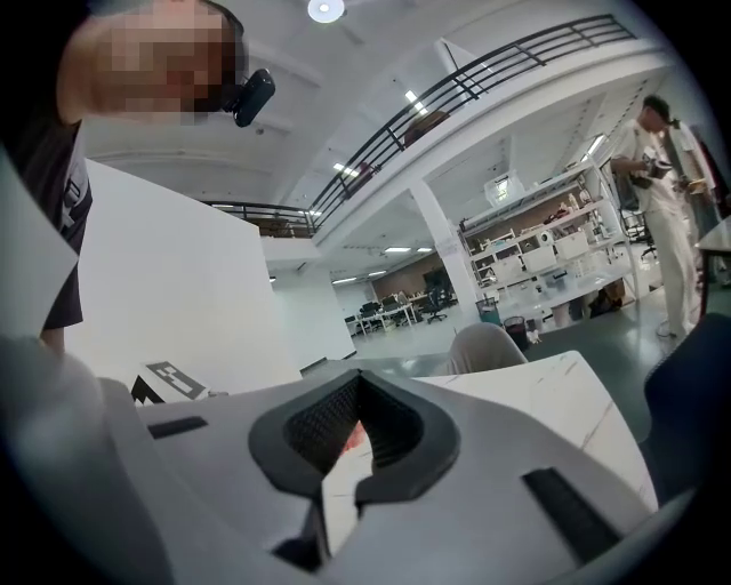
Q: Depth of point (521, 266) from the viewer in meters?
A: Looking through the camera, point (521, 266) is about 1.56m away.
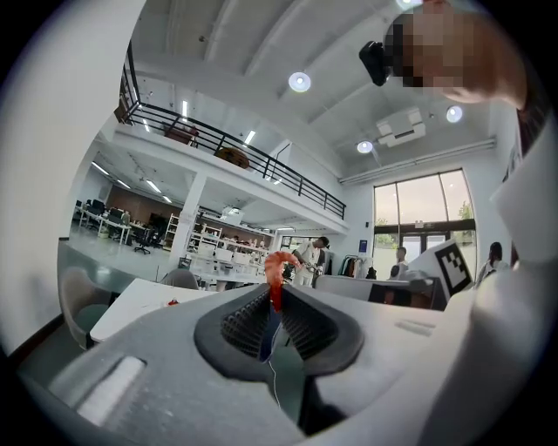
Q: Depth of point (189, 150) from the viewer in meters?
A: Looking through the camera, point (189, 150) is about 2.25m away.
